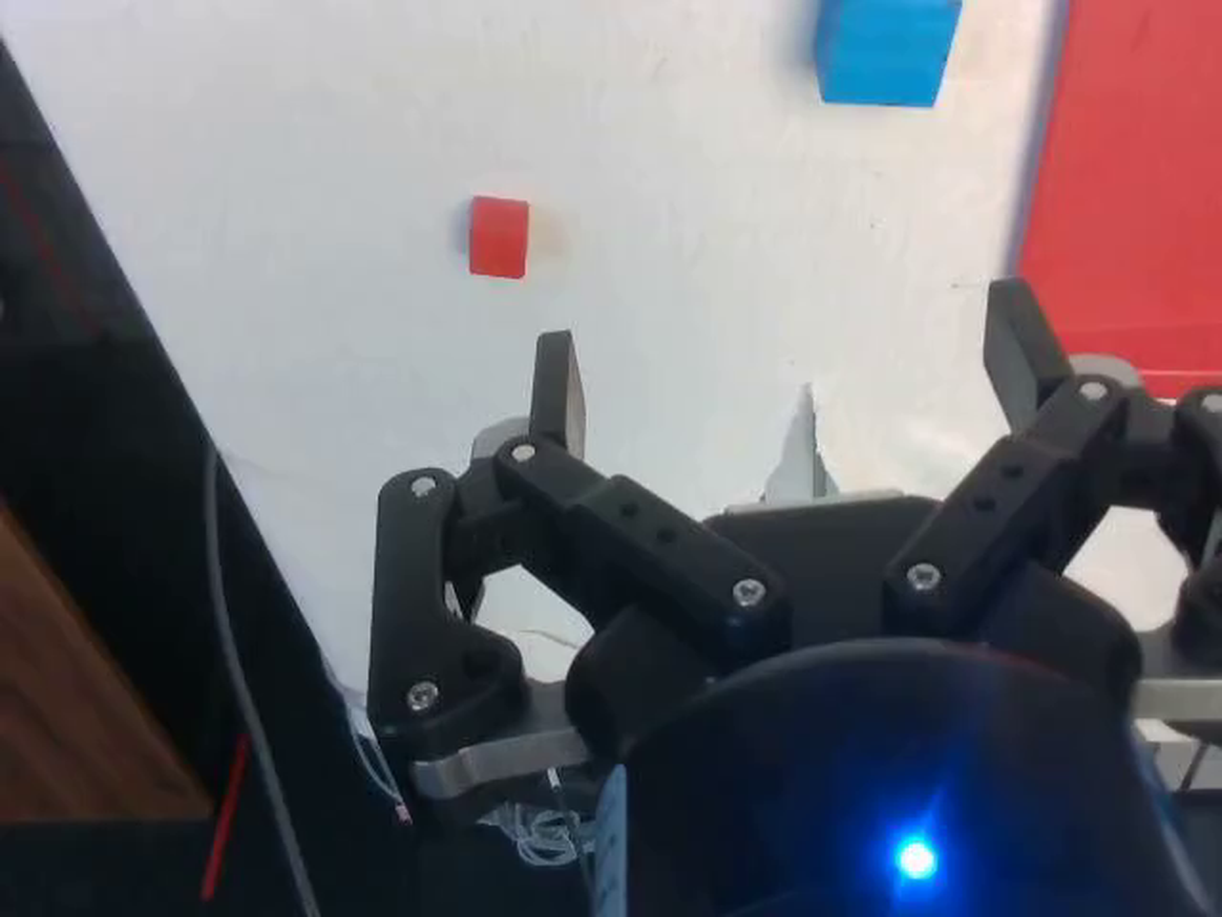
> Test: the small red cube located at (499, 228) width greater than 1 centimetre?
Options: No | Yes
Yes
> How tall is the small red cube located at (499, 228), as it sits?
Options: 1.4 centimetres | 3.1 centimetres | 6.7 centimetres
3.1 centimetres
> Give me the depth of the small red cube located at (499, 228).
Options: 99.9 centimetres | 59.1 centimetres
59.1 centimetres
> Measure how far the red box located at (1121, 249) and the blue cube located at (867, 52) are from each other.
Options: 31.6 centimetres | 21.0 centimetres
21.0 centimetres
